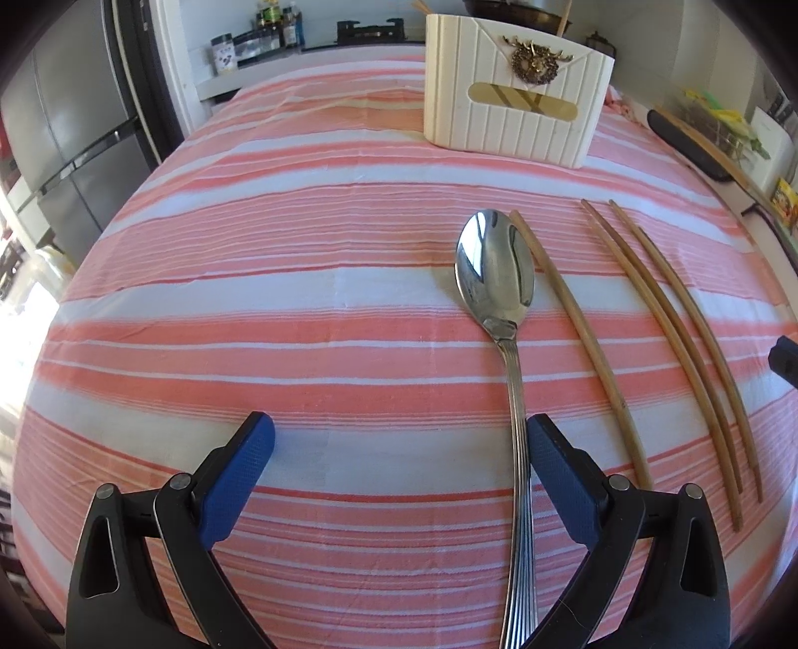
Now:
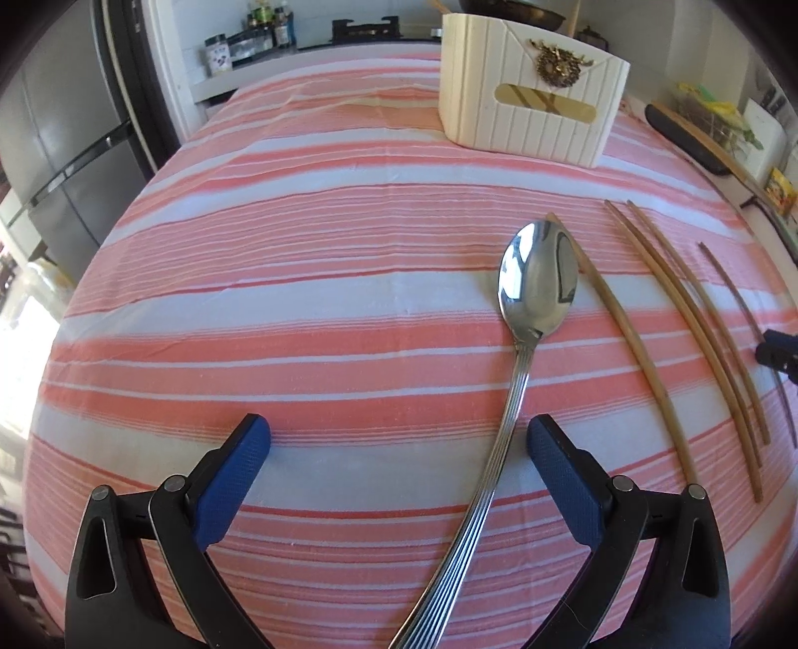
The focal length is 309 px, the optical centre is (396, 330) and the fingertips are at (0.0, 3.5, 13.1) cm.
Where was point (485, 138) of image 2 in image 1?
[460, 137]
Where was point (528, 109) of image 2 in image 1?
[506, 107]
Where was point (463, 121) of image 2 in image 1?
[438, 121]
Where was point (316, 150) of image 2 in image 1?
[295, 151]
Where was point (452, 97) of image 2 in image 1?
[428, 97]
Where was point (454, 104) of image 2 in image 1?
[430, 104]
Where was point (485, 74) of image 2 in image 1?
[457, 72]
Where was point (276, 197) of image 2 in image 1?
[249, 197]
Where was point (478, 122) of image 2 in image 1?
[452, 121]
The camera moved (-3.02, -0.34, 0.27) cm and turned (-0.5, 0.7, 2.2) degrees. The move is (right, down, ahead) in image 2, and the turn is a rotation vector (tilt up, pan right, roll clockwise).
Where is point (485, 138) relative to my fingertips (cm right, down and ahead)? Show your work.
Match in image 1: (460, 137)
Lens distortion: too large to triangulate
Depth ≈ 21.6 cm
Right of the camera ≈ 7.5 cm
Down from the camera ≈ -16.3 cm
Offset = (right, down, depth) - fingertips = (7.5, -16.3, 21.6) - (0.0, 3.5, 13.1) = (7.5, -19.8, 8.5) cm
Between the fingers? no
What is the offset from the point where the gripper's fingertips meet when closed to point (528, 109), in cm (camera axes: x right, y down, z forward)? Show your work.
Match in image 1: (506, 107)
Lens distortion: too large to triangulate
Depth ≈ 18.6 cm
Right of the camera ≈ 10.8 cm
Down from the camera ≈ -18.0 cm
Offset = (right, down, depth) - fingertips = (10.8, -18.0, 18.6) - (0.0, 3.5, 13.1) = (10.8, -21.5, 5.5) cm
Between the fingers? no
